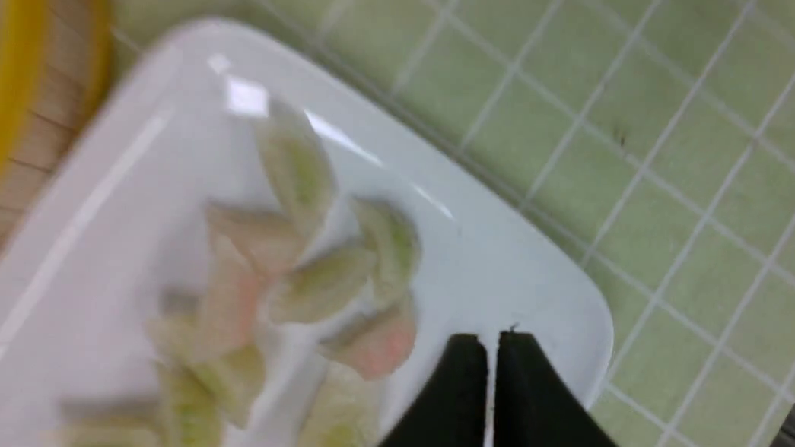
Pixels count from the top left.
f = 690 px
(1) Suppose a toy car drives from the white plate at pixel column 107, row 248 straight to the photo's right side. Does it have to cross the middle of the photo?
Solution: yes
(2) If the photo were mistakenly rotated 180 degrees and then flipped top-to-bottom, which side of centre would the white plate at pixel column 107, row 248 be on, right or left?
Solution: right
